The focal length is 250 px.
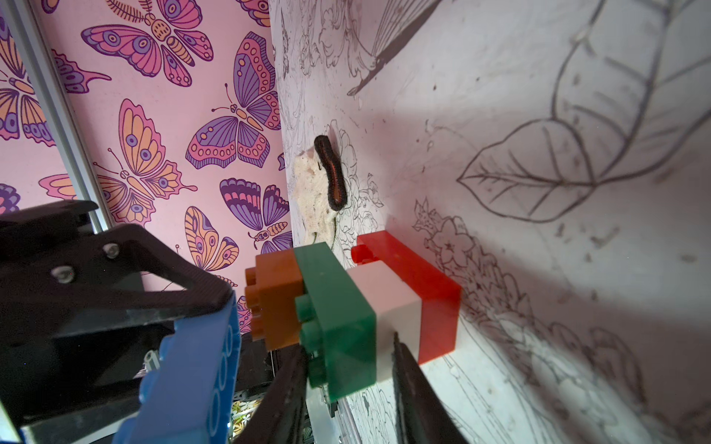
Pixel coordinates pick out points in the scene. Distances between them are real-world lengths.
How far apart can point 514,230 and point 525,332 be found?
0.03 metres

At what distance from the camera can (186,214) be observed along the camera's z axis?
0.58 metres

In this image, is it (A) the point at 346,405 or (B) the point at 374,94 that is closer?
(B) the point at 374,94

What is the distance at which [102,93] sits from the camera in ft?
1.54

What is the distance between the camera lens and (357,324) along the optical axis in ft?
0.28

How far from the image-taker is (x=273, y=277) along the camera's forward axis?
10.7cm

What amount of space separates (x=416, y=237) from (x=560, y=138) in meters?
0.07

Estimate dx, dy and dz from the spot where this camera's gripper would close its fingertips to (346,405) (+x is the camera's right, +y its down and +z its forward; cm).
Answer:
(-0.4, 17.3, 22.3)

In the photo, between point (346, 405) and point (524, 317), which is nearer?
point (524, 317)

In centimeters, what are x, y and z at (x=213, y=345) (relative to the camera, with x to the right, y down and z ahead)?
(-5.4, 4.8, 10.0)

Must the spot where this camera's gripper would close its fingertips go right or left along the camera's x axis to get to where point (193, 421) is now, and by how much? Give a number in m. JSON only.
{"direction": "left", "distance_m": 0.047}

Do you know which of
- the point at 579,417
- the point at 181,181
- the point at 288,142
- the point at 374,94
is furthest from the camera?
the point at 181,181

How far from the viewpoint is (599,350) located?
60mm

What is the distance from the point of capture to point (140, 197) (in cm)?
54.1

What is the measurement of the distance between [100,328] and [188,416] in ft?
0.20

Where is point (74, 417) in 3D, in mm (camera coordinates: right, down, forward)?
(-121, 82, 110)

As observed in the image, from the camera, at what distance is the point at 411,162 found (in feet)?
0.39

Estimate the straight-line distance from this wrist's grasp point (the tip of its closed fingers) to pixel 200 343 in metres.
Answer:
0.06

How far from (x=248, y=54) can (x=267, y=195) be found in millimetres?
290

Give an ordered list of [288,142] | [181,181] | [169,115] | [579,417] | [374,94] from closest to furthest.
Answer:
1. [579,417]
2. [374,94]
3. [288,142]
4. [169,115]
5. [181,181]

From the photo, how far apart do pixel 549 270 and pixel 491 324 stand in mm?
31

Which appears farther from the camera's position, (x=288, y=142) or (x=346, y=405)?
(x=288, y=142)

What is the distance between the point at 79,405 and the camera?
0.11 meters

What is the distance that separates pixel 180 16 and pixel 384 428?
67.9 cm

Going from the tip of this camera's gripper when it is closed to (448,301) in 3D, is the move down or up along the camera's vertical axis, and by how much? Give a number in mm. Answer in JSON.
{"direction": "up", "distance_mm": 19}

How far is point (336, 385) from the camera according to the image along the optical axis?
0.09 meters

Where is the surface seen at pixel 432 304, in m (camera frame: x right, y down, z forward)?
(0.032, 0.031, 0.096)
